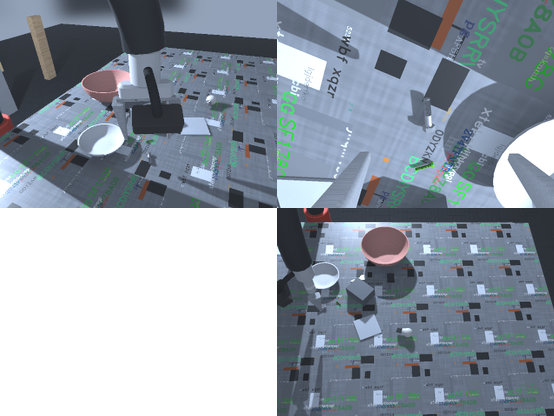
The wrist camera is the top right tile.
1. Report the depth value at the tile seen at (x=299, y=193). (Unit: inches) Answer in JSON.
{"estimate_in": 7.7}
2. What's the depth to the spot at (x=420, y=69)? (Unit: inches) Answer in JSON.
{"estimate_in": 5.9}
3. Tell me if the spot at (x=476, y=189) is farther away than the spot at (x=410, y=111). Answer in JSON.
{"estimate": true}
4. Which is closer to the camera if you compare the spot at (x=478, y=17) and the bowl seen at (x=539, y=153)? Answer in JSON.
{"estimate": "spot at (x=478, y=17)"}
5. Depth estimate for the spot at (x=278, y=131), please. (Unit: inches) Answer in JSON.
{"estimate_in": 6.8}
